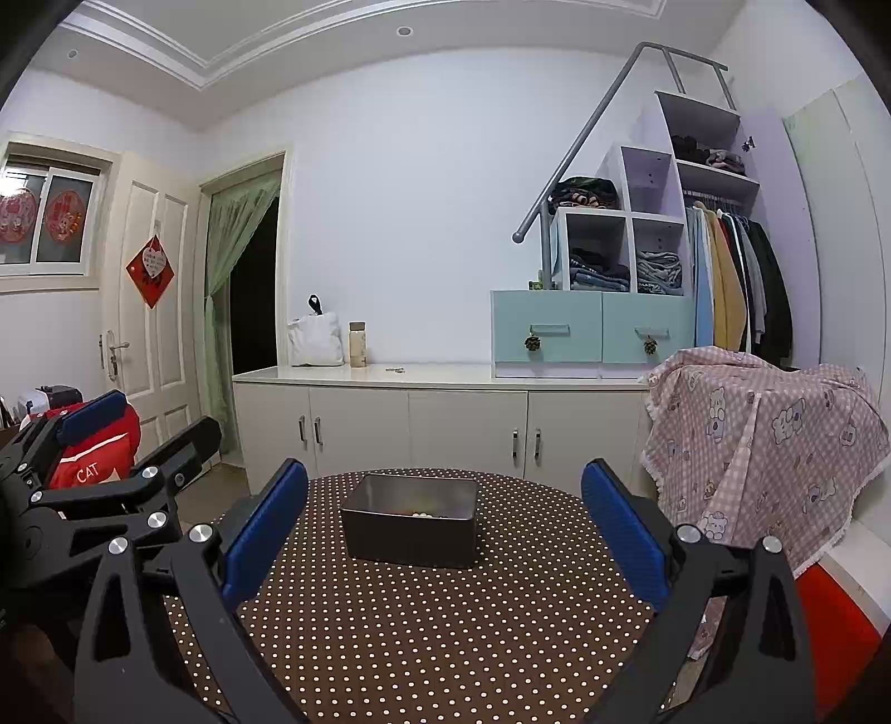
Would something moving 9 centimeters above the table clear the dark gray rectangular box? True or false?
True
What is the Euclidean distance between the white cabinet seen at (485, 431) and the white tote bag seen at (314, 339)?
They're about 89.4 centimeters apart.
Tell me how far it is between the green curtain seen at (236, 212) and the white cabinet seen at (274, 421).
It's about 155.0 centimeters.
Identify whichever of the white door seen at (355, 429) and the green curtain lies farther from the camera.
The green curtain, I'd say.
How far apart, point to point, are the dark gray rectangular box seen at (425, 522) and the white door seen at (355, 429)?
Close to 85.9 centimeters.
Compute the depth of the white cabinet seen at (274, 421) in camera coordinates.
The depth is 119.6 centimeters.
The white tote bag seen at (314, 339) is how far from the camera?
Roughly 148.7 centimeters.
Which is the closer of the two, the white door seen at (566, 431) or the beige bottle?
The white door is closest.
